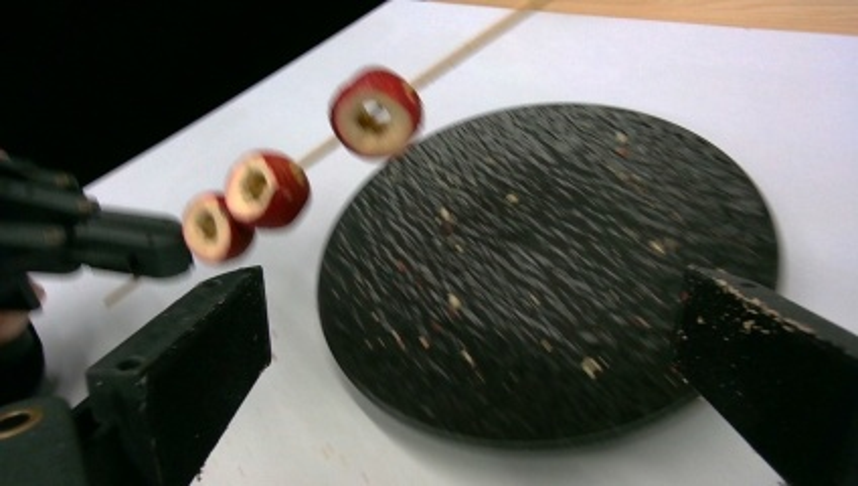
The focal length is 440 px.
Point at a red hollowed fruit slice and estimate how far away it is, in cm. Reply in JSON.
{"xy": [377, 106], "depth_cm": 14.3}
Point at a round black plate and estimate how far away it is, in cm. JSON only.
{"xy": [523, 233], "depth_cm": 22.6}
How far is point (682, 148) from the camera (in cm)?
21.8
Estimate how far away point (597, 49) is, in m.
0.339
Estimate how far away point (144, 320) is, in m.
0.283
